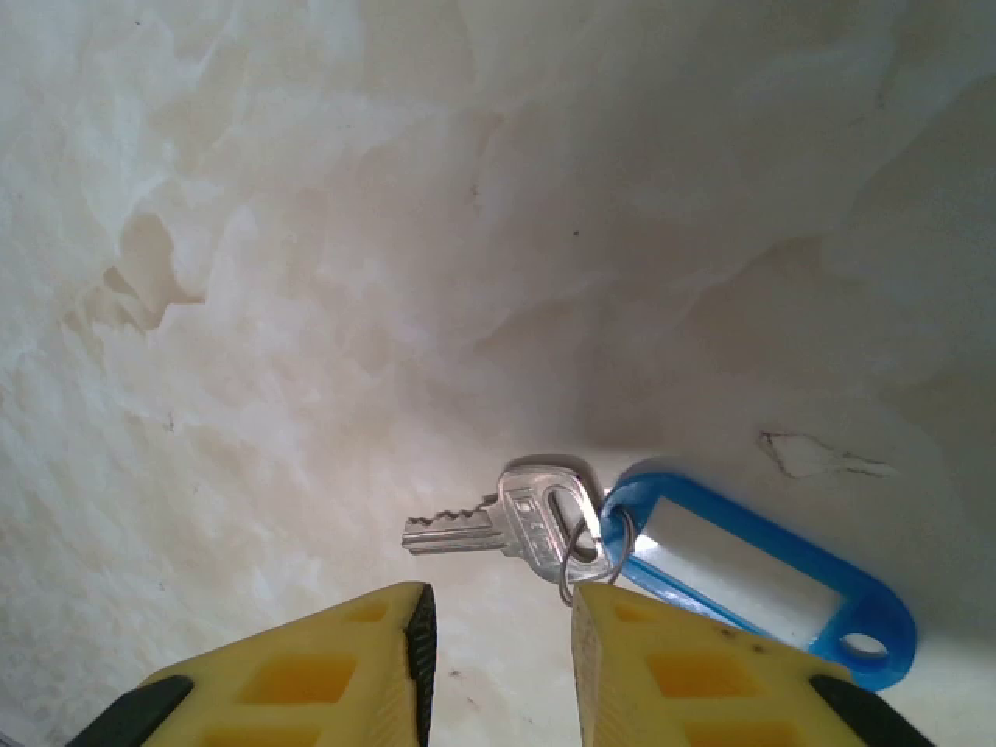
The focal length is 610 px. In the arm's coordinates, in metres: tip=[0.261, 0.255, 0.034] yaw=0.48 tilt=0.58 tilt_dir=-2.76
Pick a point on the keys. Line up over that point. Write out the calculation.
Keys: pixel (537, 522)
Where the gripper would land: (573, 530)
Error right in the image ~ -0.007 m
Error up in the image ~ -0.001 m
Image right, in the arm's axes = (cos(yaw), sin(yaw)) = (cos(0.48), sin(0.48)) = (0.887, 0.462)
Image up, in the arm's axes = (-sin(yaw), cos(yaw)) = (-0.462, 0.887)
Move = error right * image right + error up * image up = -0.007 * (0.887, 0.462) + (-0.001) * (-0.462, 0.887) = (-0.006, -0.004) m
Goal = tip + move = (0.261, 0.255) + (-0.006, -0.004) = (0.255, 0.251) m
Length of the move = sqrt((-0.006)**2 + (-0.004)**2) = 0.007 m
Already lined up (within 0.02 m)? 0.007 < 0.02, so yes
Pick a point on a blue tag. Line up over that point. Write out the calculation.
Blue tag: pixel (701, 503)
Where the gripper would land: (573, 530)
Error right in the image ~ 0.022 m
Error up in the image ~ 0.014 m
Image right, in the arm's axes = (cos(yaw), sin(yaw)) = (cos(0.48), sin(0.48)) = (0.887, 0.462)
Image up, in the arm's axes = (-sin(yaw), cos(yaw)) = (-0.462, 0.887)
Move = error right * image right + error up * image up = 0.022 * (0.887, 0.462) + 0.014 * (-0.462, 0.887) = (0.013, 0.023) m
Goal = tip + move = (0.261, 0.255) + (0.013, 0.023) = (0.274, 0.278) m
Length of the move = sqrt(0.013**2 + 0.023**2) = 0.026 m
Already lined up (within 0.02 m)? 0.026 >= 0.02, so no
